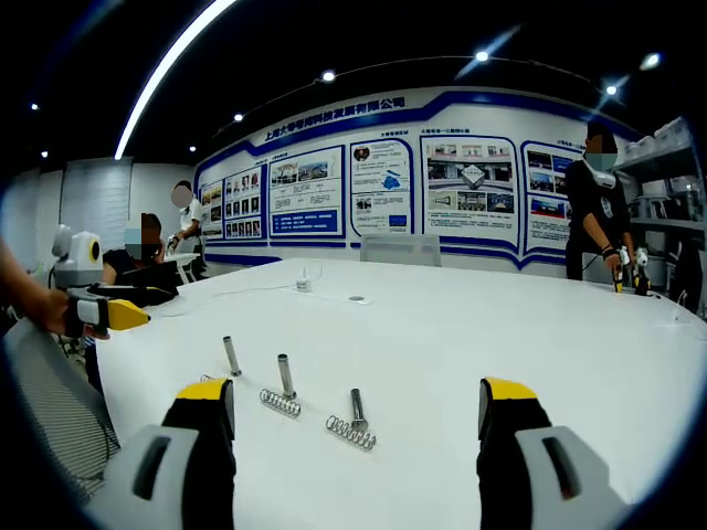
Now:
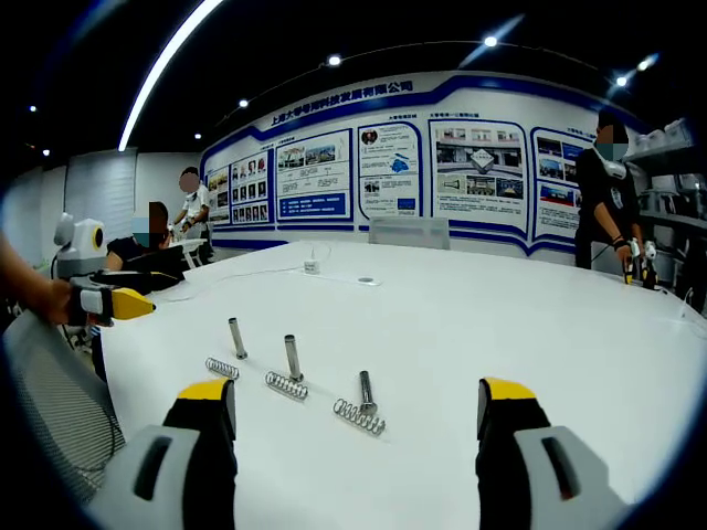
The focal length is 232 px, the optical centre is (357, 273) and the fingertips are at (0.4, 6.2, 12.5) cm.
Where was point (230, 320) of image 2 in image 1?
[224, 338]
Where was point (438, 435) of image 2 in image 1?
[428, 449]
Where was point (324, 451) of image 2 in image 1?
[317, 465]
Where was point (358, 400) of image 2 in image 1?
[349, 416]
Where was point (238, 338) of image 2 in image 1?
[232, 356]
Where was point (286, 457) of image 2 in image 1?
[281, 471]
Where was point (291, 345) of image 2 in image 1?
[284, 363]
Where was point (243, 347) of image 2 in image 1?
[237, 365]
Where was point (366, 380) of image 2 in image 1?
[358, 398]
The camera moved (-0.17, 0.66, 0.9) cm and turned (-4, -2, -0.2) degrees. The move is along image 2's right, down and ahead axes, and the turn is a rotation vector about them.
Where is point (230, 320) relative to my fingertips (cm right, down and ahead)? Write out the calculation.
Same point in image 1: (224, 338)
Lens distortion: too large to triangulate
Depth by eye ≈ 26.2 cm
Right of the camera ≈ -16.3 cm
Down from the camera ≈ 6.1 cm
From the fingertips = (right, down, depth) − fingertips = (-16.3, 6.1, 26.2) − (0.4, 6.2, 12.5) = (-16.7, -0.1, 13.7) cm
Would the fingertips close on that exact spot? no
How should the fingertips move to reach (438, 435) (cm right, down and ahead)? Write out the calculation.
Same point in image 1: (428, 449)
Lens distortion: too large to triangulate
Depth by eye ≈ 16.0 cm
Right of the camera ≈ 7.1 cm
Down from the camera ≈ 14.4 cm
From the fingertips = (right, down, depth) − fingertips = (7.1, 14.4, 16.0) − (0.4, 6.2, 12.5) = (6.7, 8.2, 3.5) cm
Would the fingertips close on that exact spot? no
